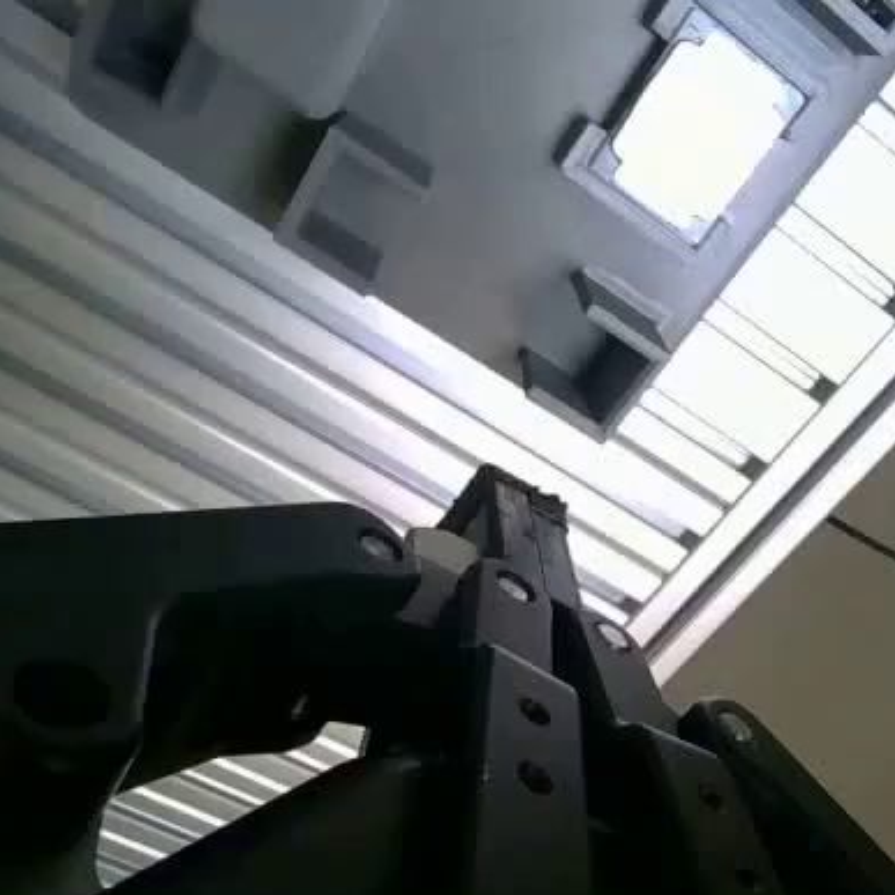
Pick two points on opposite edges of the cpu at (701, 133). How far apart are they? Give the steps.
True size ≈ 4.3 cm
Opposite edges: (643, 89), (752, 171)
Size in the image = √((752 - 643)² + (171 - 89)²) = 136 px
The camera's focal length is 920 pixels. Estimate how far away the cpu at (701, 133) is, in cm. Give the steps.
Distance from the camera = focal length × true size / size in the image = 920 × 4.3 / 136 = 29.1 cm
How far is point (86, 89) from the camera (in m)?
0.29
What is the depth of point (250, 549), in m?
0.10
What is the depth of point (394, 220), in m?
0.31
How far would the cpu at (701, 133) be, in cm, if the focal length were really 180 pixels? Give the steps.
Distance from the camera = focal length × true size / size in the image = 180 × 4.3 / 136 = 5.7 cm
